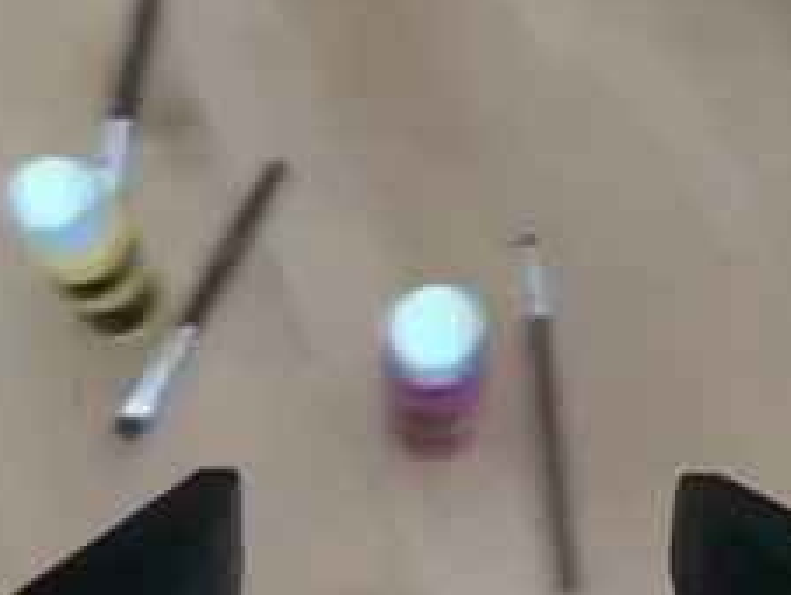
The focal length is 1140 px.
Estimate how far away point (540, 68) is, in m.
0.489
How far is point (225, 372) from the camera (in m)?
0.449
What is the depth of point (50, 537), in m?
0.430
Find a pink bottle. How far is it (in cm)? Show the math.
Location: (432, 334)
Edge pixels: (390, 369), (484, 369)
Apparent span = 484 − 390 = 94 px
True span ≈ 2.9 cm
Depth = focal length × true span ÷ apparent span = 1140 × 2.9 ÷ 94 = 35.2 cm
